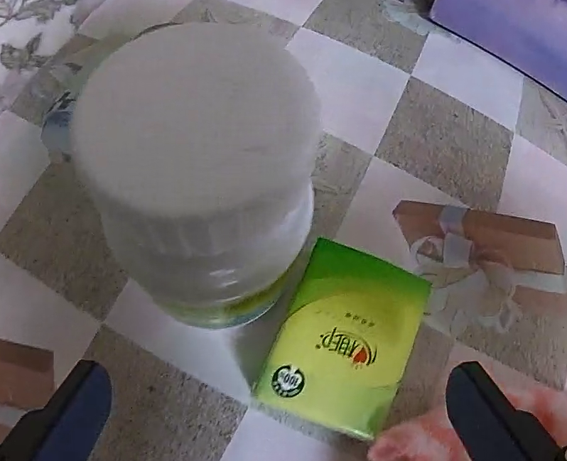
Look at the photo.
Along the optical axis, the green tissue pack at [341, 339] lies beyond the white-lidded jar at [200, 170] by 70 mm.
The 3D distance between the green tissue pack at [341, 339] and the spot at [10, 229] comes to 153 mm.
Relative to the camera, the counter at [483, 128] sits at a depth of 217 mm.
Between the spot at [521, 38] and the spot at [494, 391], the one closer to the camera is the spot at [494, 391].
